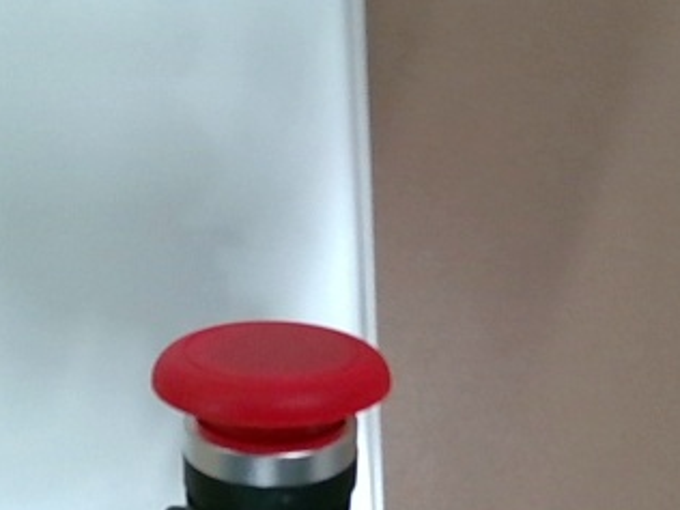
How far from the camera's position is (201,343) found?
0.14m

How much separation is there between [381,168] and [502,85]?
68mm

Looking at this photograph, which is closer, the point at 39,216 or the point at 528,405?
the point at 39,216

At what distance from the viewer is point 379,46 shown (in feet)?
1.26

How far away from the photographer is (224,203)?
0.34 metres

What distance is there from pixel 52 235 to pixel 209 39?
10.0cm

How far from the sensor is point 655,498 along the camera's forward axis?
0.39 metres

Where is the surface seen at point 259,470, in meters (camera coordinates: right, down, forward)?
(-0.013, 0.034, 0.128)

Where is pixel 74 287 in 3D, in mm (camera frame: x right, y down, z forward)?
(-105, 13, 327)

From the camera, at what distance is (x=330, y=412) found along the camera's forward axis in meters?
0.13

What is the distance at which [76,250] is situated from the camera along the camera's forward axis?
12.91 inches

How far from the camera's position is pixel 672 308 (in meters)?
0.39

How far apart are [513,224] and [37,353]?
0.706ft

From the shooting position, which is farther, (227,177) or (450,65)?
(450,65)

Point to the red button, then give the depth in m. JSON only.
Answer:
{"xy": [274, 381], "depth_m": 0.130}

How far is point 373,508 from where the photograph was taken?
0.38 meters

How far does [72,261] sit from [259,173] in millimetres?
83
